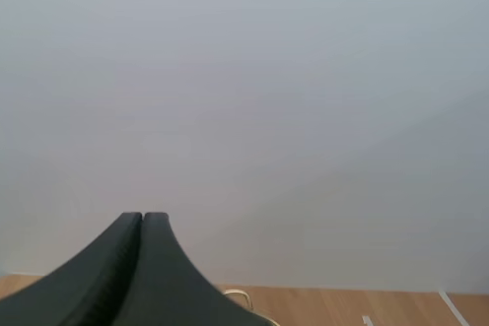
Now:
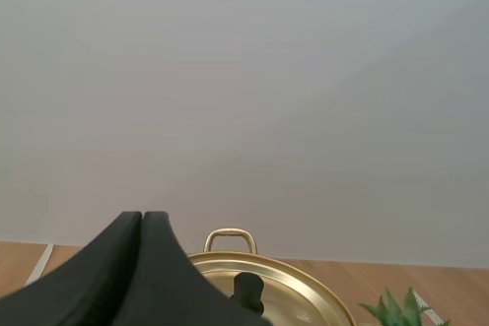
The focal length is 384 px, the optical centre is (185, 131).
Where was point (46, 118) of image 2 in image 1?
[66, 230]
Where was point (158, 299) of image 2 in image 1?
on the gripper
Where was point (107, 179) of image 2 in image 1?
hidden
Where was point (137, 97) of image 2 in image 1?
[132, 208]
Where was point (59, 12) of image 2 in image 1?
[64, 163]
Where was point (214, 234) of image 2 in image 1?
hidden
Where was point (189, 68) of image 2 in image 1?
[168, 185]
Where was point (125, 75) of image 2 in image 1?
[120, 196]
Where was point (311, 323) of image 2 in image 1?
out of view
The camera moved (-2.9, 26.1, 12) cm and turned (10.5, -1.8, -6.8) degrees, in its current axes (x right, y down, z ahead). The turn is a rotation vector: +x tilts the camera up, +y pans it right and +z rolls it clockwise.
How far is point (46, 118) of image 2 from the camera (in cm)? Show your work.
Match in image 1: (66, 230)
Lens distortion: small
Without the rotation = (66, 230) rotated by (-10.5, 1.8, 6.8) degrees = (56, 293)
Parallax in y = 293 - 118 = 175 px
Pixels from centre = 293 - 131 = 162 px
Depth = (focal length * move down - pixels from centre * move ahead) / parallax = (384 * 26.1 - 162 * 12) / 175 = (10022.4 - 1944) / 175 = 8078.4 / 175 = 46.2 cm
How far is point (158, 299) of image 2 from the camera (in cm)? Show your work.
Match in image 1: it moves with the camera, so can't triangulate
Estimated depth ≈ 6.5 cm
